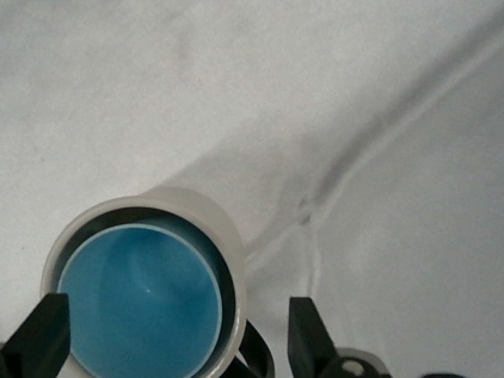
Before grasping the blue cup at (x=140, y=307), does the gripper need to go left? Yes.
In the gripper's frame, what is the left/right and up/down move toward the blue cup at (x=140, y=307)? 1 inch left and 1 inch down.
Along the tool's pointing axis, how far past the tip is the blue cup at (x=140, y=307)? 3 inches.
